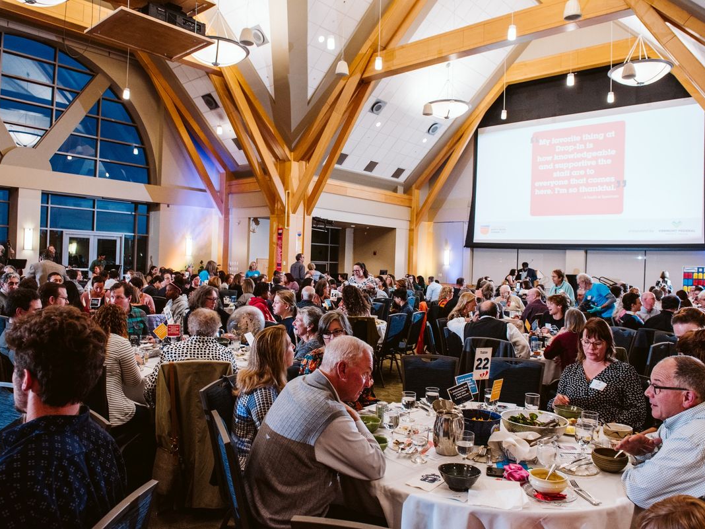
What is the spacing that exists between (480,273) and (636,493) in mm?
15199

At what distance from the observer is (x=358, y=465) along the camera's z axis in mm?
1948

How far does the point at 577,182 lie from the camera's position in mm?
14055

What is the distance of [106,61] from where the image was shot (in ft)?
42.8

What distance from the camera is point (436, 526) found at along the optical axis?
1.83m

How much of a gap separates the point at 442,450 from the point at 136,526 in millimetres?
1300

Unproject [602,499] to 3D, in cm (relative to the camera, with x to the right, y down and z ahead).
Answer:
(90, 85, 189)

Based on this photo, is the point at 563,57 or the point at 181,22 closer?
the point at 181,22

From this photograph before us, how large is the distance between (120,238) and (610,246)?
13.0 m

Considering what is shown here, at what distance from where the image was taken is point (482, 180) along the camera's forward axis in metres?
16.0

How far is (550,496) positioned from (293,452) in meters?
0.93

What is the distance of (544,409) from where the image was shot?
395cm

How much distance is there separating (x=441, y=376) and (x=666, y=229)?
38.9ft

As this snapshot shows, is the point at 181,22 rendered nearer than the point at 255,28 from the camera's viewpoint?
Yes

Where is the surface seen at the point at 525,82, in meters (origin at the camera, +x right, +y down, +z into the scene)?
(5.03, -5.29, 15.27)

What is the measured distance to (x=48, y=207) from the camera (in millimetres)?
12546

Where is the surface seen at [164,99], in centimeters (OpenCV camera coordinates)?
(-485, -426, 1346)

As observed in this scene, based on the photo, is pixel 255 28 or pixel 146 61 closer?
pixel 255 28

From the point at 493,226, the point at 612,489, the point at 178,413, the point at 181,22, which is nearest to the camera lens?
the point at 612,489

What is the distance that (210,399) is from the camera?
2.49 meters

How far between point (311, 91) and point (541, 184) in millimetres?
7095

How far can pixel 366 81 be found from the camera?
1161 cm

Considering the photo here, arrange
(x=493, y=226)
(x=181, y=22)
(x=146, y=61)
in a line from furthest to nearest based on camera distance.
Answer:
(x=493, y=226), (x=146, y=61), (x=181, y=22)
